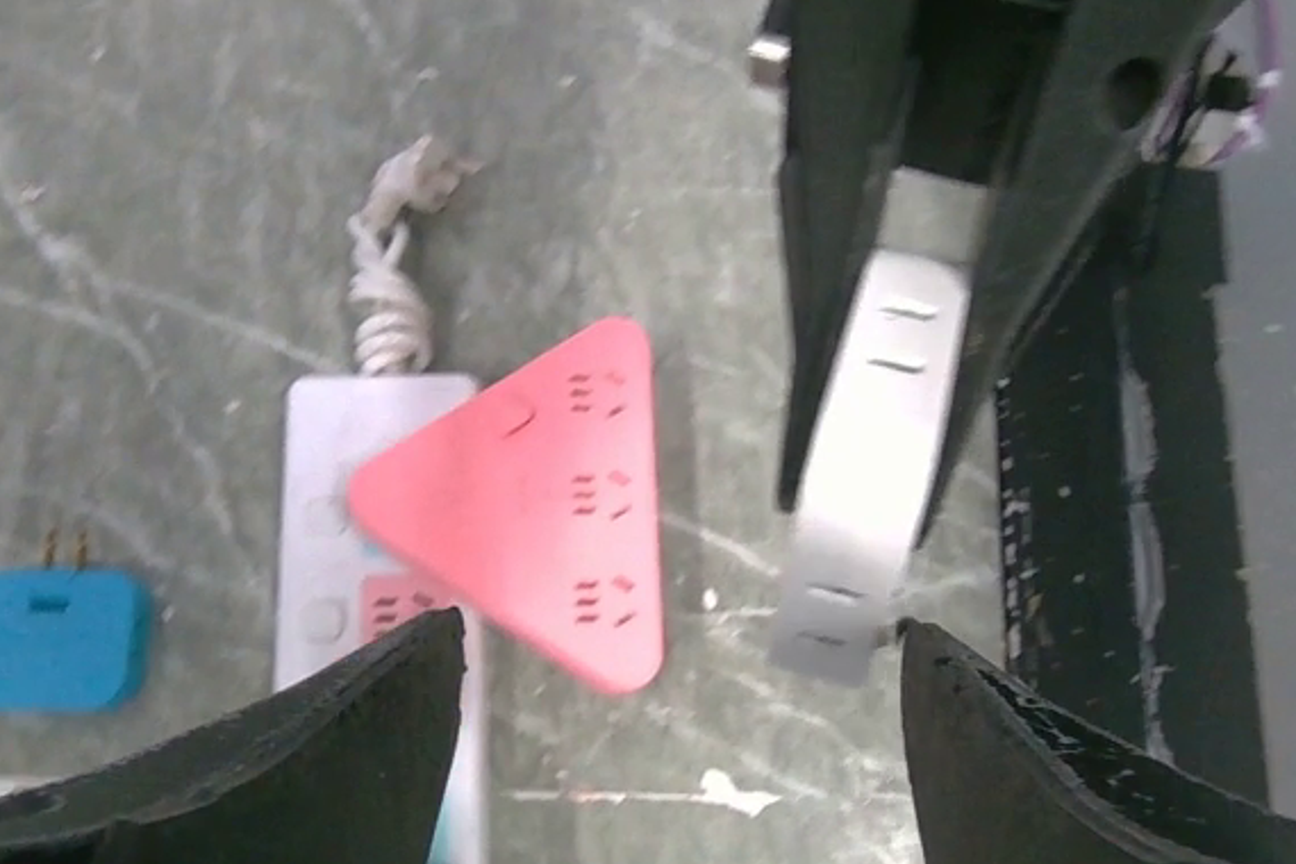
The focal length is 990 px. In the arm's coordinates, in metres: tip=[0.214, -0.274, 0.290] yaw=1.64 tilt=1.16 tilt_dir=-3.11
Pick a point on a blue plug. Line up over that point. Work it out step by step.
Blue plug: at (51, 653)
Going straight down, the gripper lands at: (652, 736)
Offset right in the picture ≈ -0.238 m
Offset up in the picture ≈ 0.027 m
Picture right, in the arm's axes = (cos(yaw), sin(yaw)) = (cos(1.64), sin(1.64)) = (-0.069, 0.998)
Picture up, in the arm's axes = (-sin(yaw), cos(yaw)) = (-0.998, -0.069)
Move = offset right × picture right + offset up × picture up = -0.238 × (-0.069, 0.998) + 0.027 × (-0.998, -0.069) = (-0.011, -0.239) m
Goal = tip + move = (0.214, -0.274) + (-0.011, -0.239) = (0.203, -0.513) m
Length of the move = √((-0.011)² + (-0.239)²) = 0.239 m
Already lined up (within 0.02 m)? 0.239 ≥ 0.02, so no
